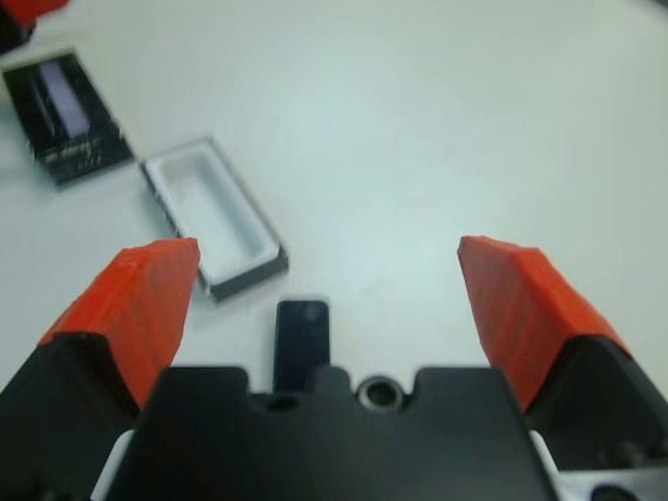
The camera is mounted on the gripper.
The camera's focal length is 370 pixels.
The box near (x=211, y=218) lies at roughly 0.23 m from the camera.
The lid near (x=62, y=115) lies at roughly 0.24 m from the camera.
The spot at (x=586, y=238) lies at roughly 0.25 m from the camera.
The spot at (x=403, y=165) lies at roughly 0.27 m from the camera.
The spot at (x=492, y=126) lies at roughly 0.30 m from the camera.
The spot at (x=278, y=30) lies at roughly 0.35 m from the camera.
